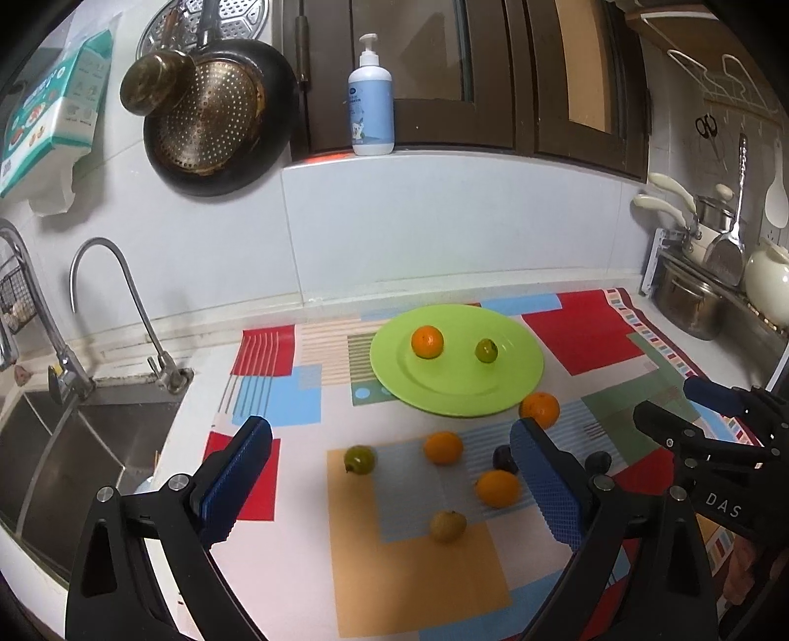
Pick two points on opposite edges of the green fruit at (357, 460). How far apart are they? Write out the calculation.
Real size ≈ 2.9 cm
Opposite edges: (343, 460), (376, 460)
Size in pixels = 376 − 343 = 33 px
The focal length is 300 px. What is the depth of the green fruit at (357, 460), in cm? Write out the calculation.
Distance from the camera = focal length × real size ÷ size in pixels = 300 × 2.9 ÷ 33 = 26.4 cm
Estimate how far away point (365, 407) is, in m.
0.327
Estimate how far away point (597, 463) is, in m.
0.214
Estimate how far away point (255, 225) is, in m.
0.371
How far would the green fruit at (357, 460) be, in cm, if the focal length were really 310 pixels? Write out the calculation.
Distance from the camera = focal length × real size ÷ size in pixels = 310 × 2.9 ÷ 33 = 27.2 cm
